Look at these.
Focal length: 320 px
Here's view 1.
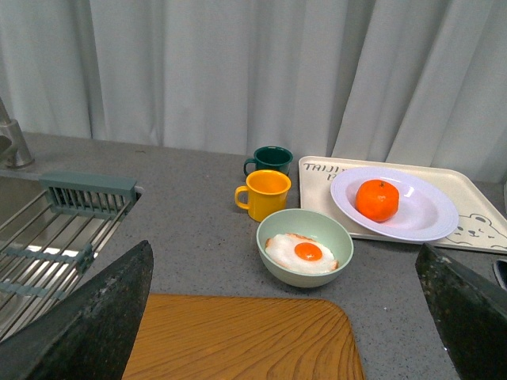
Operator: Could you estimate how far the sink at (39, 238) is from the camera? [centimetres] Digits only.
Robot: 58.1
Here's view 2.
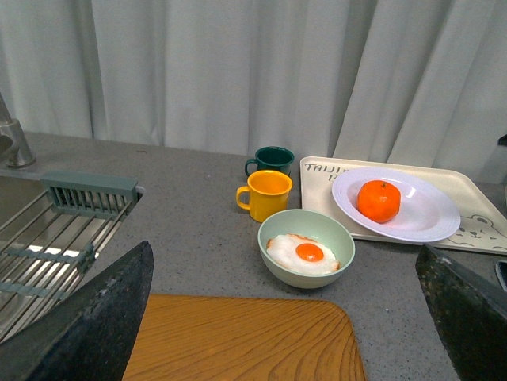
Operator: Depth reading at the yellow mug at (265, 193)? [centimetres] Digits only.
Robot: 51.0
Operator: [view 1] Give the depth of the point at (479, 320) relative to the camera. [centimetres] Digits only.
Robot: 7.4
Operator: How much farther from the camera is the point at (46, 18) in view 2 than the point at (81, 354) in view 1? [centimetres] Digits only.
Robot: 57.3
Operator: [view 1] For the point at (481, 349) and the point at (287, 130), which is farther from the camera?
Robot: point at (287, 130)
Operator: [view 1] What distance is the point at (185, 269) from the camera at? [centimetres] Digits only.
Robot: 45.0
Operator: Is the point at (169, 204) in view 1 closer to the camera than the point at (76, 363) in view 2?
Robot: no
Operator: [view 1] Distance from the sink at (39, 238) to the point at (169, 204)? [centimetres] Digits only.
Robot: 25.0
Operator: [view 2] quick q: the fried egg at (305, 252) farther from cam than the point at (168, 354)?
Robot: yes
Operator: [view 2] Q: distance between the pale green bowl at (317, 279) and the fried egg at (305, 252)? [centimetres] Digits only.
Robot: 6.8
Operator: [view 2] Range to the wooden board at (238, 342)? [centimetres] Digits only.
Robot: 34.8
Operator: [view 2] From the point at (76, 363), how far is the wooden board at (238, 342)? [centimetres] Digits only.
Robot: 31.2
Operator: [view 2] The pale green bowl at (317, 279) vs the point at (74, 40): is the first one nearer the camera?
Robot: yes
